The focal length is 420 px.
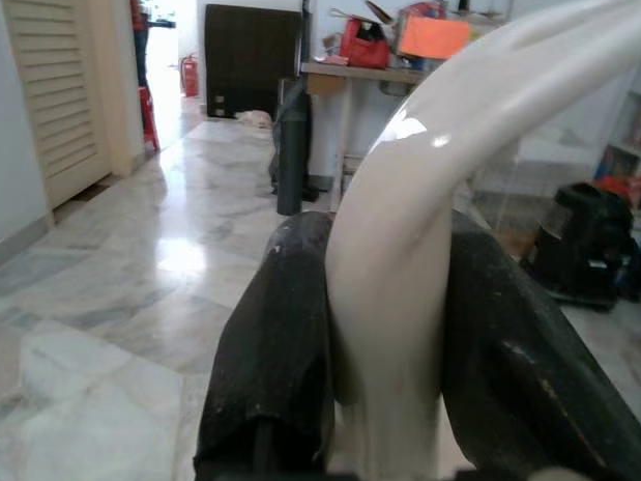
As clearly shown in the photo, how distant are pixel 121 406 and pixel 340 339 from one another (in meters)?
1.081

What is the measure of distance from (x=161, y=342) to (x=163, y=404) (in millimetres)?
222

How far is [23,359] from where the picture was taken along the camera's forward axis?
1.075 metres

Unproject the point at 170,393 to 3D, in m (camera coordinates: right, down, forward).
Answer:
(-0.361, 0.367, 1.018)

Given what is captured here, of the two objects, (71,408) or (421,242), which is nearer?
(421,242)

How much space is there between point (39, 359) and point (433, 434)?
4.181 feet

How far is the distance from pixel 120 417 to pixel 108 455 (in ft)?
0.294

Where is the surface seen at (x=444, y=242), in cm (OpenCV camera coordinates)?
(1.8, 0.0, 6.2)

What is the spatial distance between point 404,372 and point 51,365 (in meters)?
1.248

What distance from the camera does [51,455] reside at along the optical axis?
2.839ft

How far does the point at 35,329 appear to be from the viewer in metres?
1.179

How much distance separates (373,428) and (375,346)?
0.018 metres

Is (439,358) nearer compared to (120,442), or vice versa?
(439,358)

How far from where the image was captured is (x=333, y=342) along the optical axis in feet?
0.221

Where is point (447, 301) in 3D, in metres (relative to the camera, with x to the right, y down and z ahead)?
(0.020, 0.009, 0.066)

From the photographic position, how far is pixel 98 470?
33.36 inches

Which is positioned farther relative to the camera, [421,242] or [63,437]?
[63,437]

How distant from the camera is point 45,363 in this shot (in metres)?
1.070

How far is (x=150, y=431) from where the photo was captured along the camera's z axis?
3.033 feet

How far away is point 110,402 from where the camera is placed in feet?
3.221

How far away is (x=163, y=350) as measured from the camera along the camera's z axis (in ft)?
3.747
